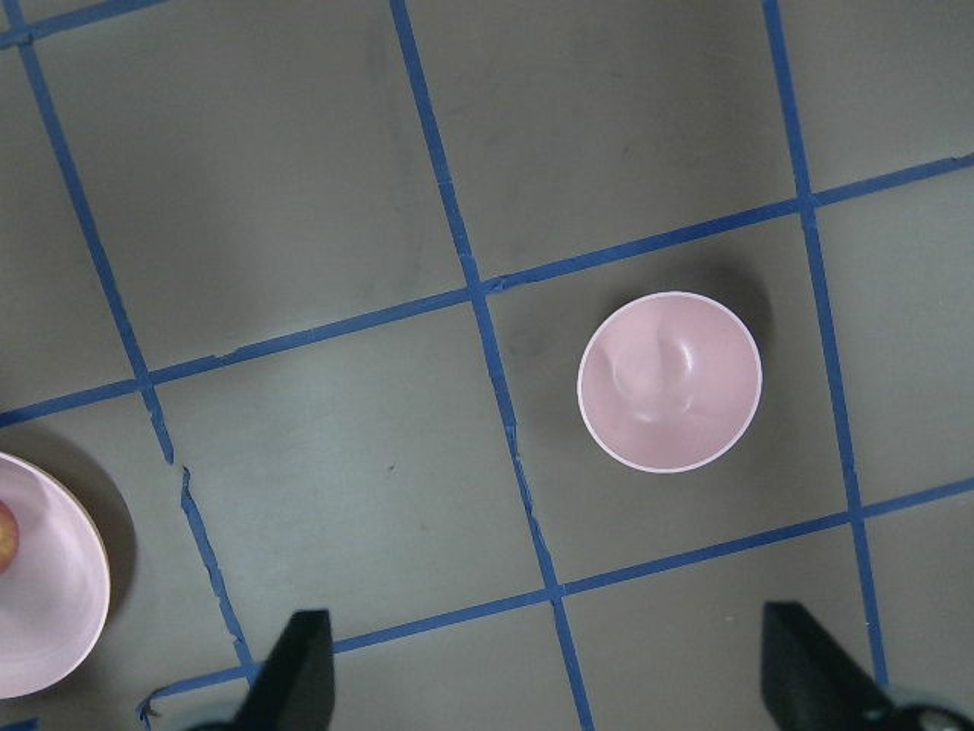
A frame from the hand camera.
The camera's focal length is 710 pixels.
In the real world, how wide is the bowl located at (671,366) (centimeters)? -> 12.3 cm
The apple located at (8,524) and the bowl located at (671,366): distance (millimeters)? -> 486 mm
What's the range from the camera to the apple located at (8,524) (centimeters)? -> 50.0 cm
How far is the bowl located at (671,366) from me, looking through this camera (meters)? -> 0.507 m
